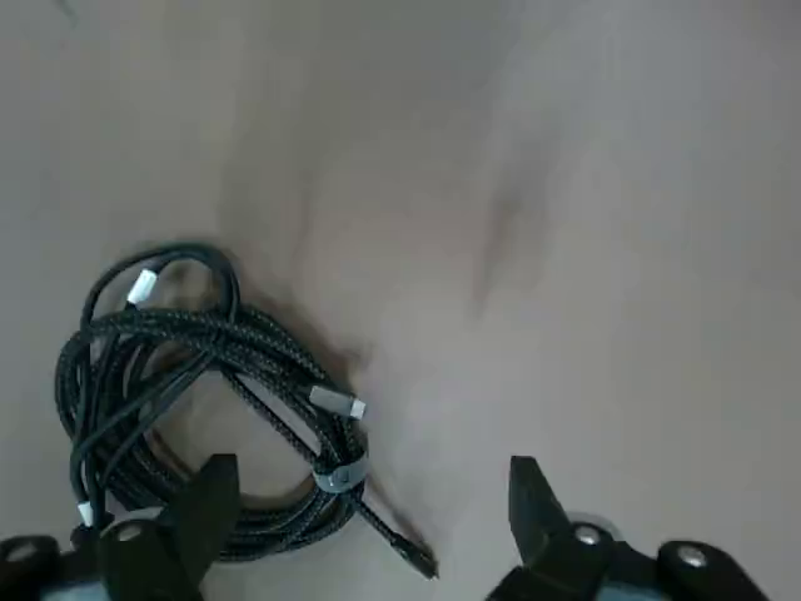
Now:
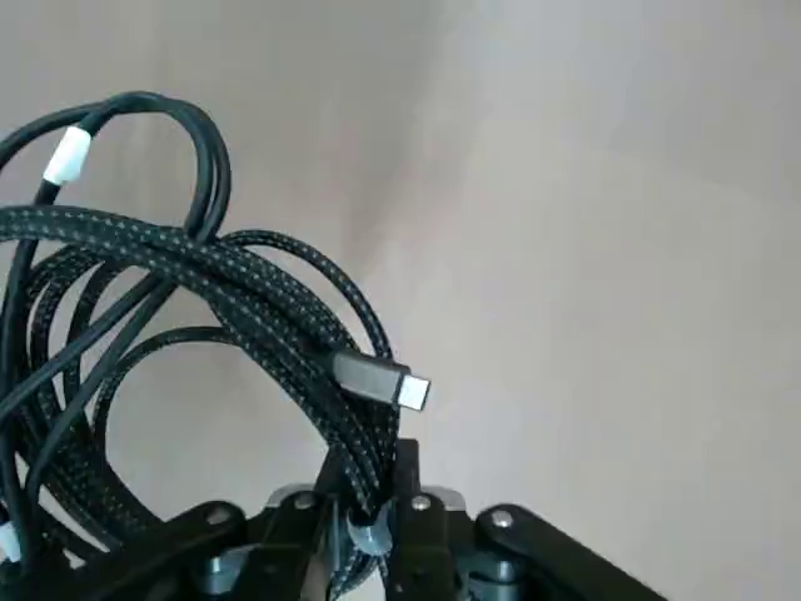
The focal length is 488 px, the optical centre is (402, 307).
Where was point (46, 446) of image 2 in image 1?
moved
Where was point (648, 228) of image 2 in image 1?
[725, 346]
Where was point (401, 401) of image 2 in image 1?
moved
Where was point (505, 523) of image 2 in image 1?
on the gripper
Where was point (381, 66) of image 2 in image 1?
[375, 128]
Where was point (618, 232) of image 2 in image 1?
[684, 349]
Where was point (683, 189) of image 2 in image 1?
[777, 298]
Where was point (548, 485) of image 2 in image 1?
out of view
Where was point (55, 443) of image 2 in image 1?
moved
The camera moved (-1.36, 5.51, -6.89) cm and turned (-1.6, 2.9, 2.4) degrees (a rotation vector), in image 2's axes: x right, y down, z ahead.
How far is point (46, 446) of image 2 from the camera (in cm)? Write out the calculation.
Same point in image 1: it moved, so can't triangulate
Estimated depth ≈ 14.0 cm
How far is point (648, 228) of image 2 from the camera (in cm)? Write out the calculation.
Same point in image 1: (725, 346)
Lens distortion: small
Without the rotation = (725, 346) rotated by (1.6, -2.9, -2.4) degrees = (691, 319)
Parallax in y = 319 − 228 = 91 px
Pixels from centre = 319 − 307 = 12 px
Depth = (focal length × move down − pixels from centre × move ahead) / parallax = (488 × 5.51 − 12 × (-6.89)) / 91 = (2688.88 − (-82.68)) / 91 = 2771.56 / 91 = 30.5 cm
